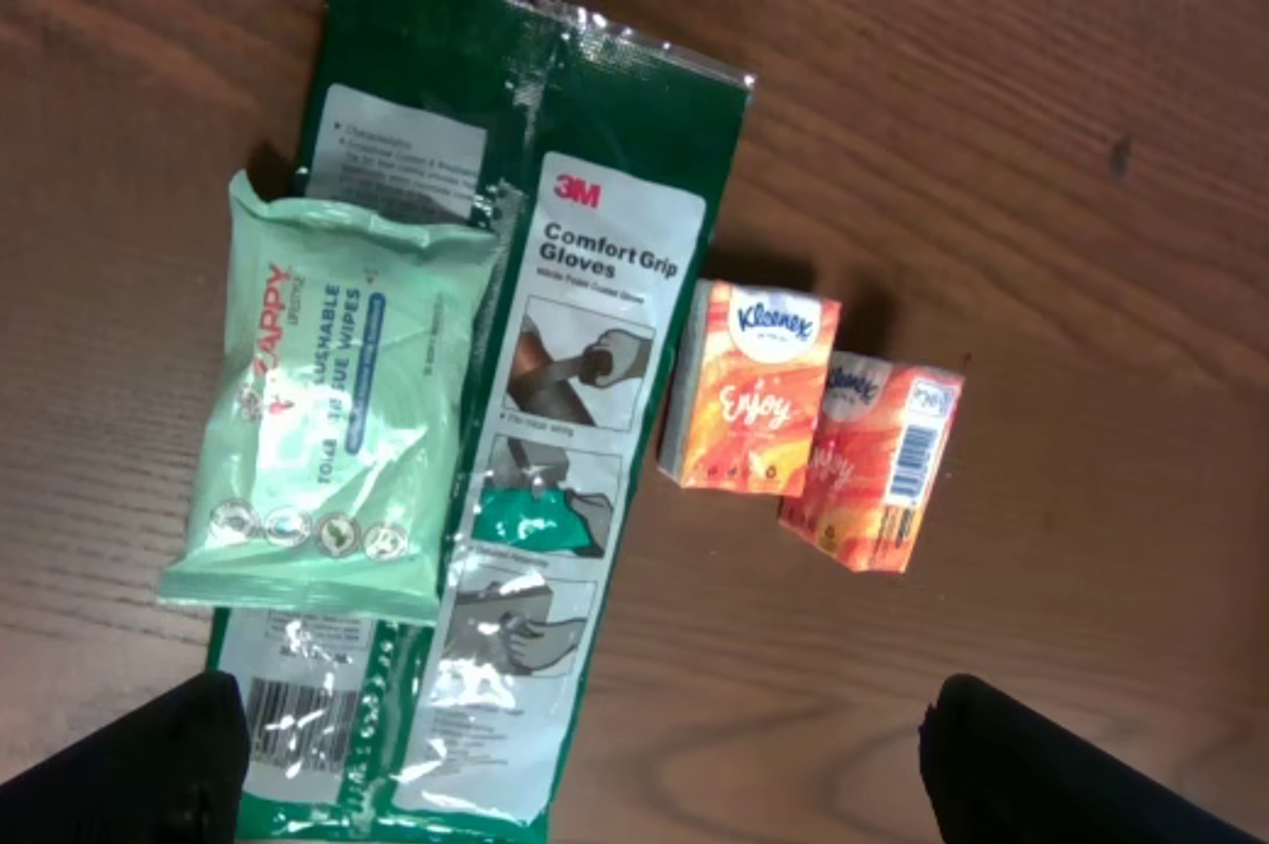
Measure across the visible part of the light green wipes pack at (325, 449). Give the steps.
True span ≈ 12.4 cm
Endpoints: (298, 608), (367, 209)
Span in pixels = sqrt((367 - 298)^2 + (608 - 209)^2) = 405 px
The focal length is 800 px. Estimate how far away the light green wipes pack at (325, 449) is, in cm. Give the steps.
Distance = focal length * true span / span in pixels = 800 * 12.4 / 405 = 24.5 cm
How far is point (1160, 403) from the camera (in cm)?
37.3
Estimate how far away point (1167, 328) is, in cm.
36.4
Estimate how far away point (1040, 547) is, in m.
0.372
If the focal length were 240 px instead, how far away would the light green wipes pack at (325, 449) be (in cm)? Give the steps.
Distance = focal length * true span / span in pixels = 240 * 12.4 / 405 = 7.3 cm
